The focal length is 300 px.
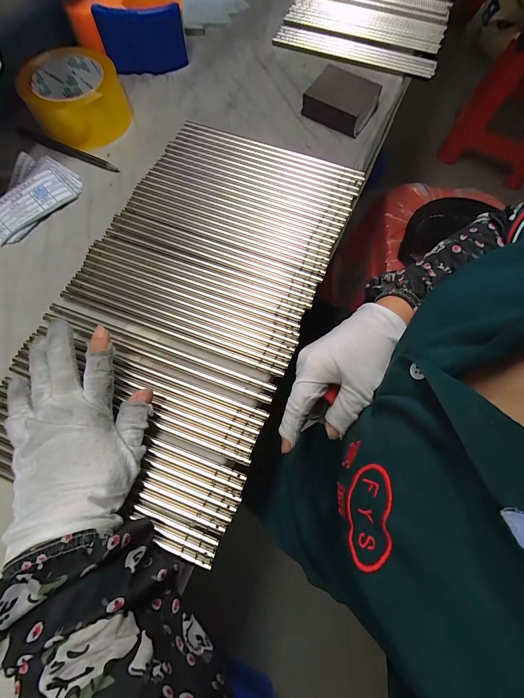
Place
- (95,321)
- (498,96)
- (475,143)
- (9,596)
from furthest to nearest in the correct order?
(475,143)
(498,96)
(95,321)
(9,596)

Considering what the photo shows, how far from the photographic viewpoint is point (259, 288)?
11.64 inches

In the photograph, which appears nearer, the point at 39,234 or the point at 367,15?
the point at 39,234

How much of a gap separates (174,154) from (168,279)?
6.65 inches

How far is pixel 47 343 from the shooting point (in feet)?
0.798

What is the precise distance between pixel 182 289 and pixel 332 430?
0.193 metres

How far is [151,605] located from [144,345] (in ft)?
0.640

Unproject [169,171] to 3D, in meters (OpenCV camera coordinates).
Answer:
(-0.107, -0.206, 0.342)

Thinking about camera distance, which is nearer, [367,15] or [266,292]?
[266,292]

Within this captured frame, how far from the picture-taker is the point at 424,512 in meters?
0.131

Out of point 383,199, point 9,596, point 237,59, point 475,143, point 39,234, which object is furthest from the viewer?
point 475,143

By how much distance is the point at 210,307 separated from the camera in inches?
11.35

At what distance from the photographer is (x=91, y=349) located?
238mm

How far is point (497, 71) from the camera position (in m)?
1.047

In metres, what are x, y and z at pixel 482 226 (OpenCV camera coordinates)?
(0.206, -0.115, 0.275)

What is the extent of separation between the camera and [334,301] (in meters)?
0.723

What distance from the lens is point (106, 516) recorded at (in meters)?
0.195

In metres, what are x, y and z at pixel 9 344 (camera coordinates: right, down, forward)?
(-0.234, -0.004, 0.273)

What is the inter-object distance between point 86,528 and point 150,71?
0.531 metres

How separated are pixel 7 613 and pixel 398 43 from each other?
719 mm

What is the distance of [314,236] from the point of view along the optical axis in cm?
31.7

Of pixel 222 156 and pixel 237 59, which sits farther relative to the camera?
pixel 237 59

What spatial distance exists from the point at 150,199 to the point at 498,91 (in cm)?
144.5
